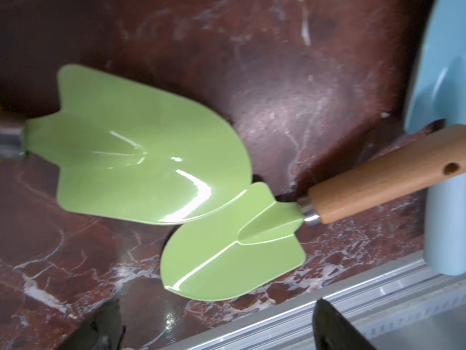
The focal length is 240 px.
**Question:** After mirroring the image top-to-bottom, on which side of the gripper, left or right, would the wooden handle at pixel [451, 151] sit?
**Answer:** Right

**Question:** Moving a pointer rightward across the image, is the shovel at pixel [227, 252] reached after the wooden handle?
**Answer:** No

**Question:** If the lens is focused on the wooden handle, should I tell the photographer to turn the focus farther or nearer to sharpen the shovel?
**Answer:** Farther

